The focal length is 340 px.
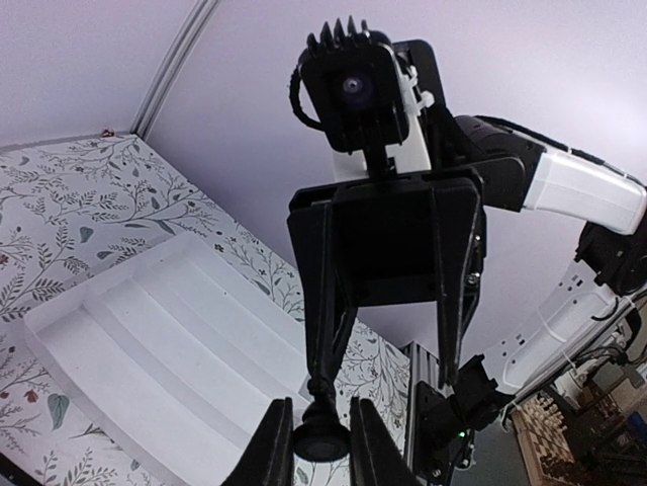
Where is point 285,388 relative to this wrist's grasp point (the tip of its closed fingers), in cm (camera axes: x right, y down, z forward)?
(-4.1, 12.5, 28.6)

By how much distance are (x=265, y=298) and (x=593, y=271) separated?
41.5 cm

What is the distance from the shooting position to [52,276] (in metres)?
0.285

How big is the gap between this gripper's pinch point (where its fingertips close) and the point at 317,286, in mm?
53

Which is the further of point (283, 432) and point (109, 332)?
point (109, 332)

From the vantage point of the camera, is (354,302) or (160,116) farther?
(160,116)

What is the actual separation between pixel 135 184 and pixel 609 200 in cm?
62.8

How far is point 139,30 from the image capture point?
46.7 centimetres

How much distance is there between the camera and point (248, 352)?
1.286ft

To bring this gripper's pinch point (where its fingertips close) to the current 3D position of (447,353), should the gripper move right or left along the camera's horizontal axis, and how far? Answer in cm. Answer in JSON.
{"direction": "right", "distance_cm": 4.2}

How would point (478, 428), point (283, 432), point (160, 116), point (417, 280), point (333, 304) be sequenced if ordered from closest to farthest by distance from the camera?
point (283, 432)
point (333, 304)
point (417, 280)
point (478, 428)
point (160, 116)

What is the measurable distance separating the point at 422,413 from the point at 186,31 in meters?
0.807

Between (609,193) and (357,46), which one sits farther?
(609,193)

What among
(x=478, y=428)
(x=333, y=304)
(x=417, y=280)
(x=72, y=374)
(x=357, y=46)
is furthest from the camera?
(x=478, y=428)

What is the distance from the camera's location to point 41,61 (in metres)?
0.335

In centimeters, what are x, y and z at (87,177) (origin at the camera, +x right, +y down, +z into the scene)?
(-34.8, -9.0, 43.0)

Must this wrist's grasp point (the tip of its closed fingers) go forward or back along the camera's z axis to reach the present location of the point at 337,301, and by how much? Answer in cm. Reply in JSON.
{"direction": "forward", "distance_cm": 6.7}

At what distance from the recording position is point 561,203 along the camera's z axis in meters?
0.245

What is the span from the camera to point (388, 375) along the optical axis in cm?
53.3

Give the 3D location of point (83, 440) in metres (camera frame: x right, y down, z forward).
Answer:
(-0.189, 0.162, 0.197)

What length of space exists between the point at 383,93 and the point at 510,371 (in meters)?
0.409

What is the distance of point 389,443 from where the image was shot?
0.067 meters

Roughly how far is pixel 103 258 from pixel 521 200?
432 mm

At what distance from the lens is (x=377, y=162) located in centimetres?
17.3

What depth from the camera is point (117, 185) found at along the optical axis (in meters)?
0.466

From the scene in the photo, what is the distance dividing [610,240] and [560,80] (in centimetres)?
32.7

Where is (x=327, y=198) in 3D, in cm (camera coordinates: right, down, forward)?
(0.3, -2.0, 17.9)
